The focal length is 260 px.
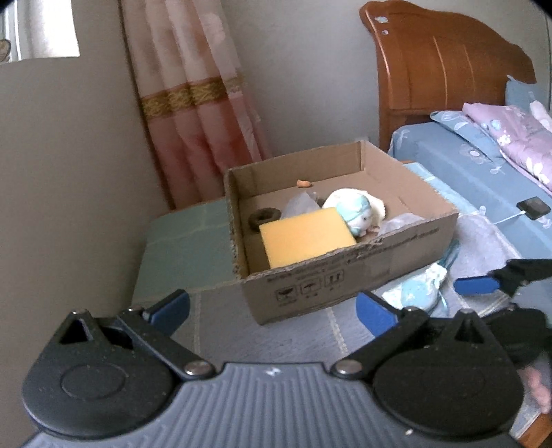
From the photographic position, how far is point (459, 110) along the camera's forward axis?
1000 mm

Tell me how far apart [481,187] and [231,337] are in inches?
32.46

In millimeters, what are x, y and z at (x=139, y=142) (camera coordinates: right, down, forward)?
(-342, -229, 566)

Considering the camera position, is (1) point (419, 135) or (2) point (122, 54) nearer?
(2) point (122, 54)

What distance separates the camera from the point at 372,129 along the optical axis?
122.4 cm

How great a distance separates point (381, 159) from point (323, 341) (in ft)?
1.023

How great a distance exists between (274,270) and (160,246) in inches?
10.63

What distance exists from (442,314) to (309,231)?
0.621 ft

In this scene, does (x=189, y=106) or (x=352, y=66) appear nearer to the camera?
(x=189, y=106)

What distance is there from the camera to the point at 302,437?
0.122 ft

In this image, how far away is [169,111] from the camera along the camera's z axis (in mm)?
611

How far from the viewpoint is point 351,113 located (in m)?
1.158

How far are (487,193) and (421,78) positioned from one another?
27.04 inches

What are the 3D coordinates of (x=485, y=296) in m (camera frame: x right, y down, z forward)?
(0.264, 0.081, 0.231)

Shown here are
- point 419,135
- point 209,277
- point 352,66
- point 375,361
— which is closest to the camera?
point 375,361

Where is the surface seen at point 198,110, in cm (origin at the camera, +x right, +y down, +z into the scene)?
(-20.5, -33.2, 63.1)

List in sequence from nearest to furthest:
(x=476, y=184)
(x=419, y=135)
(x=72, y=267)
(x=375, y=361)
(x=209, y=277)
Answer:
(x=375, y=361) < (x=72, y=267) < (x=209, y=277) < (x=476, y=184) < (x=419, y=135)

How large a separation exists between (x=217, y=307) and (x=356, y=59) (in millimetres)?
1242

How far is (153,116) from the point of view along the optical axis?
60.1 centimetres

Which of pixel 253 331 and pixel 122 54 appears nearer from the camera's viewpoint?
pixel 253 331

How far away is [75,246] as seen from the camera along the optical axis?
255 millimetres

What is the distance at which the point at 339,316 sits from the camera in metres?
0.266

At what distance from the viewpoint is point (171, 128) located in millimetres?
635
